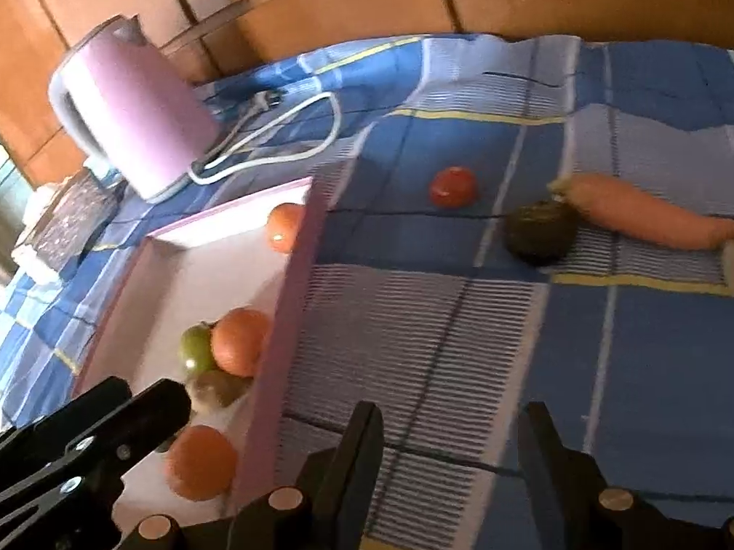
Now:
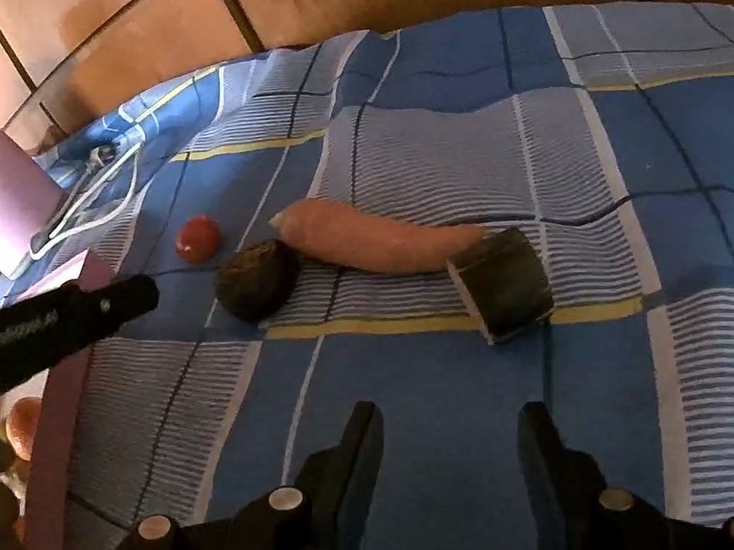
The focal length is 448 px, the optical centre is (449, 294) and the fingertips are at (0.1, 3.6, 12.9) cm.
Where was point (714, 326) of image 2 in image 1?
out of view
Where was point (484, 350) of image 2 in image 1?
out of view
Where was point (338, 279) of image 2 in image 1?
[614, 243]
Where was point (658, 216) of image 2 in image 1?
out of view
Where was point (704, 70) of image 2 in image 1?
out of view
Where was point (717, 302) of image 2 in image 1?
out of view
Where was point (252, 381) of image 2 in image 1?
[546, 316]
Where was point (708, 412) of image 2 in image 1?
out of view
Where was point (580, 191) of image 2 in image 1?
out of view
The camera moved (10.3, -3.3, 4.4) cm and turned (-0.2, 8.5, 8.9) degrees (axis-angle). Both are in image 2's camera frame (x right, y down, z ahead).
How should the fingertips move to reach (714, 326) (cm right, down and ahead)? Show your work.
Same point in image 1: out of view, so can't triangulate
Depth by eye ≈ 13.0 cm
Right of the camera ≈ 8.8 cm
Down from the camera ≈ 1.1 cm
Offset = (right, down, depth) - fingertips = (8.8, 1.1, 13.0) - (0.1, 3.6, 12.9) = (8.7, -2.5, 0.1) cm
Between the fingers? no
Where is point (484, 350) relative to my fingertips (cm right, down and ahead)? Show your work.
Same point in image 1: out of view, so can't triangulate
Depth by eye ≈ 16.1 cm
Right of the camera = (x - centre x) * depth / focal length = (484 - 449) * 16.1 / 448 = 1.3 cm
Down from the camera = (y - centre y) * depth / focal length = (350 - 294) * 16.1 / 448 = 2.0 cm
Offset = (right, down, depth) - fingertips = (1.3, 2.0, 16.1) - (0.1, 3.6, 12.9) = (1.2, -1.6, 3.2) cm
Between the fingers? no
